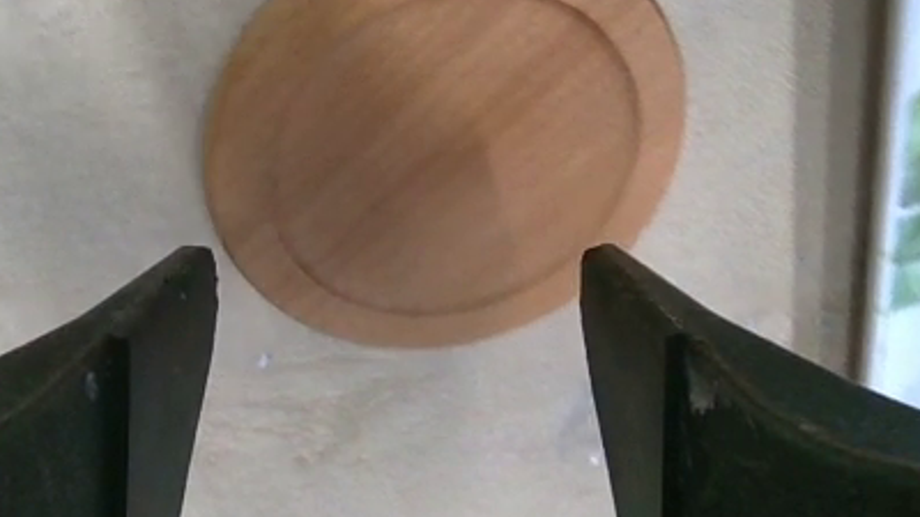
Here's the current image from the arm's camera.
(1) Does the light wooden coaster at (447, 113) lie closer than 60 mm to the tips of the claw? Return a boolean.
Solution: True
